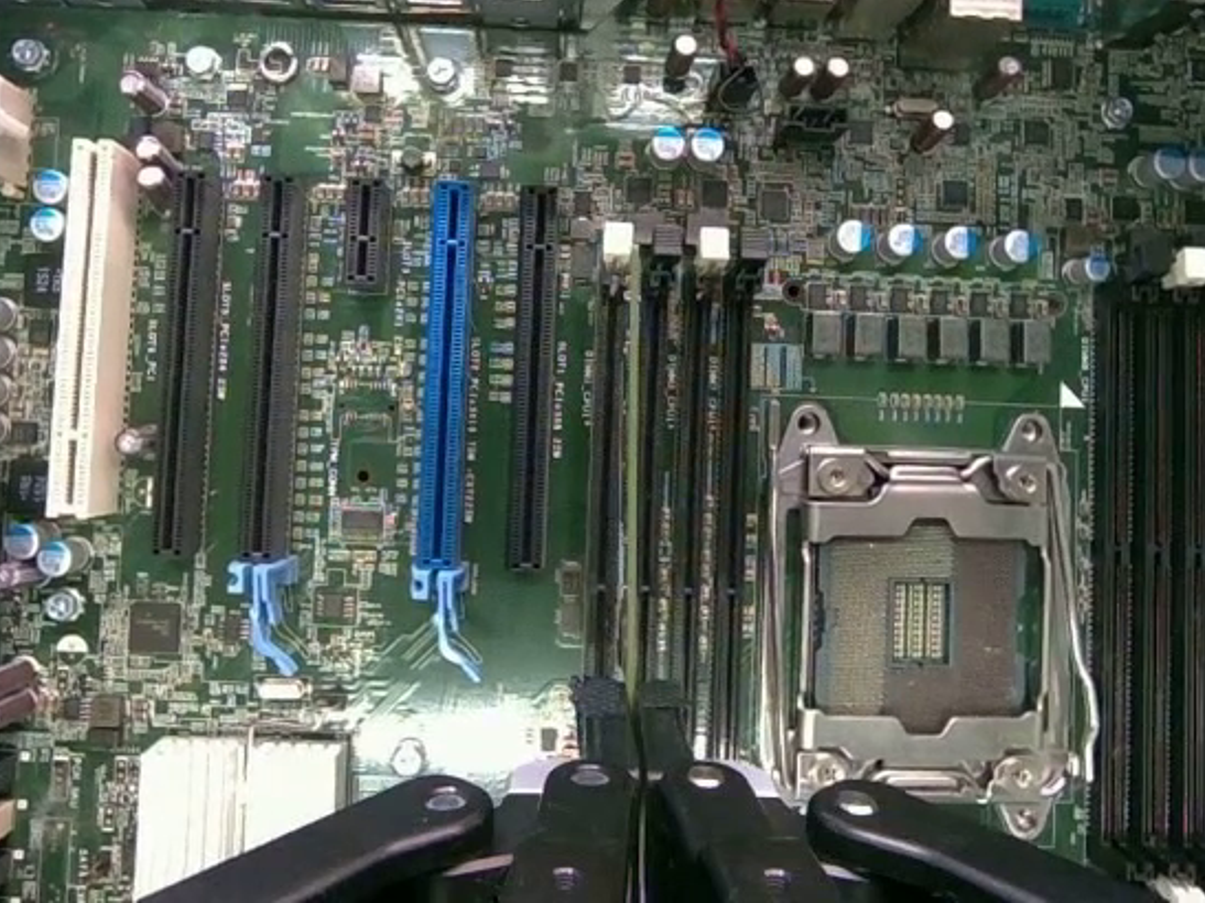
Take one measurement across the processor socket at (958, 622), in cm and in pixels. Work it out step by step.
Physical size ≈ 7.9 cm
Edge pixels: (761, 613), (1080, 629)
Apparent size = √((1080 - 761)² + (629 - 613)²) = 319 px
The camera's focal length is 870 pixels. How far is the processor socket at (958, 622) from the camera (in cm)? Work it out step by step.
Depth = focal length × physical size / apparent size = 870 × 7.9 / 319 = 21.5 cm
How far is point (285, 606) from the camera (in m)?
0.21
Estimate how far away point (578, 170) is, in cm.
21.8
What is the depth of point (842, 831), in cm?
9.1
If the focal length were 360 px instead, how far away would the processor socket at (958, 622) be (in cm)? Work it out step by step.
Depth = focal length × physical size / apparent size = 360 × 7.9 / 319 = 8.9 cm
